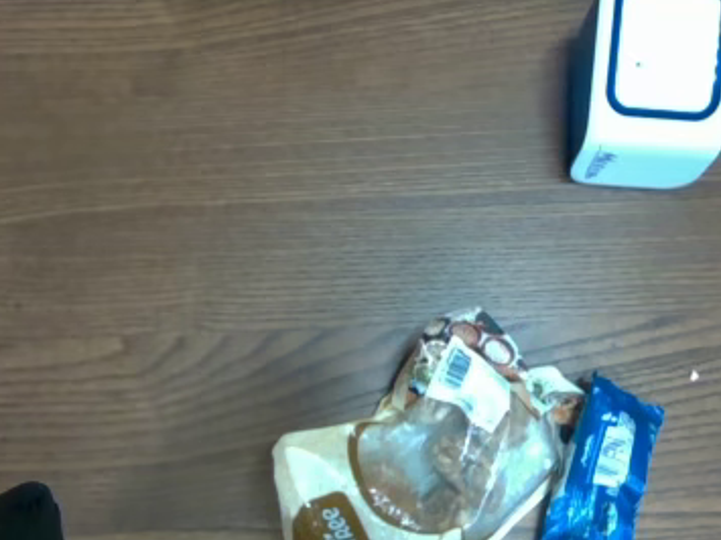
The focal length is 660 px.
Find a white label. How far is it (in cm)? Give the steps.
Position in the image: (466, 386)
Edges: (440, 365), (509, 407)
Size in pixels = √((509 - 440)² + (407 - 365)²) = 81 px
Real size ≈ 4.9 cm
Depth = focal length · real size / size in pixels = 660 · 4.9 / 81 = 39.9 cm
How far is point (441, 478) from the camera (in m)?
0.39
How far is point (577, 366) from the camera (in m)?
0.44
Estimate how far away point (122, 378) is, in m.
0.43
